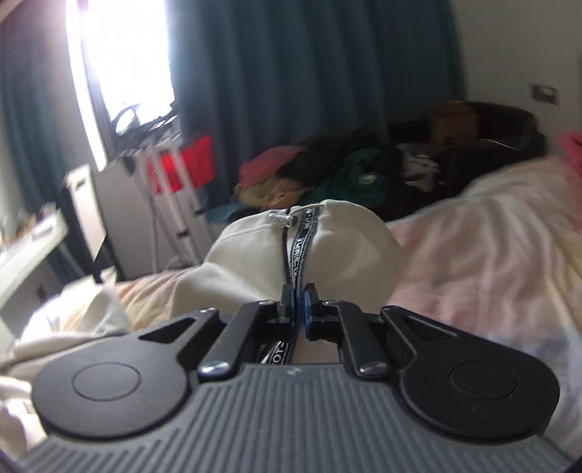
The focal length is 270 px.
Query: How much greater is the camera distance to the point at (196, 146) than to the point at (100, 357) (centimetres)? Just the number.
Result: 98.1
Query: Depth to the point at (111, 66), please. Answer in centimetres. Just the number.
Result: 119.0
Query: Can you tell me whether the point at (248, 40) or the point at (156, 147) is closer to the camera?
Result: point at (156, 147)
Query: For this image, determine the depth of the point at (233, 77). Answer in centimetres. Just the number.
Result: 121.8
